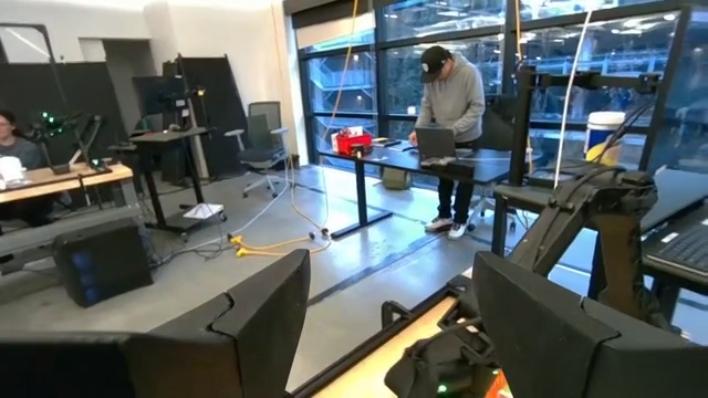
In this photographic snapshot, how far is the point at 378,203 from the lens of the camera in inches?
160.63

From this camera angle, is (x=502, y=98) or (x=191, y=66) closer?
(x=502, y=98)

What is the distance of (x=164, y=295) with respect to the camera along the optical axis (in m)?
2.484

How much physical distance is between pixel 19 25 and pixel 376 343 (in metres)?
4.208

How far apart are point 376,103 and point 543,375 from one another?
189.67 inches

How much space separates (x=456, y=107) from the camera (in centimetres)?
260.8

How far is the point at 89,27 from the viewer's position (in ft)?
12.786

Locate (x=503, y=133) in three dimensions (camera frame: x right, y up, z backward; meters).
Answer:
(1.340, 0.635, -3.264)

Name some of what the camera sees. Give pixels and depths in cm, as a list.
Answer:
- person (451, 105): 262.1 cm

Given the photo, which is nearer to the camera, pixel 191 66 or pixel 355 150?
pixel 355 150

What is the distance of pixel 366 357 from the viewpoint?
0.726 m

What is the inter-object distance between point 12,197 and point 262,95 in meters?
3.330

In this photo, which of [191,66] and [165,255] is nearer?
[165,255]

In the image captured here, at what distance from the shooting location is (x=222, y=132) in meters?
4.682

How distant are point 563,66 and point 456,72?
1.318 m

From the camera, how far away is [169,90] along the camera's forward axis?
3139mm

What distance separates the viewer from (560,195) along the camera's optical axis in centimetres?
47.5

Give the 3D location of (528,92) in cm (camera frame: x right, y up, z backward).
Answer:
(54.7, 35.3, -113.8)
